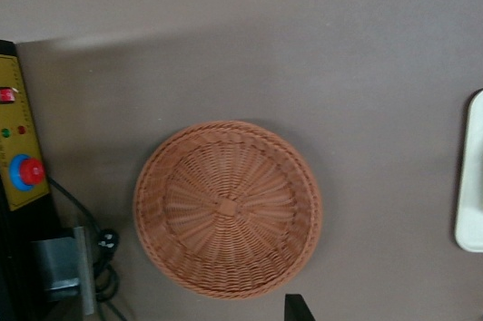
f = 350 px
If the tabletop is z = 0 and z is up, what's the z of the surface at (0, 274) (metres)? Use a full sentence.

Measured up from the tabletop, the surface at (0, 274) is at 0.136 m.

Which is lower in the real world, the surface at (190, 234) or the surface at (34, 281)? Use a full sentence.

The one that's lower is the surface at (190, 234).

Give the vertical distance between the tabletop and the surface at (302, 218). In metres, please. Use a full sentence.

Measured up from the tabletop, the surface at (302, 218) is at 0.034 m.

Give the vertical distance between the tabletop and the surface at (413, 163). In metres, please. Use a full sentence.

Relative to the tabletop, the height of the surface at (413, 163) is 0.000 m.

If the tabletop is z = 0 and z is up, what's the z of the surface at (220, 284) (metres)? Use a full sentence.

Measured up from the tabletop, the surface at (220, 284) is at 0.041 m.

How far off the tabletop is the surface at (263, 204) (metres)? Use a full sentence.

Measured up from the tabletop, the surface at (263, 204) is at 0.016 m.

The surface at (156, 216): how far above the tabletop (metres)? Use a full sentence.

The surface at (156, 216) is 0.027 m above the tabletop.

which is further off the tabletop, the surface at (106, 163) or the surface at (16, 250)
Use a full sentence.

Of the surface at (106, 163) and the surface at (16, 250), the surface at (16, 250) is higher.

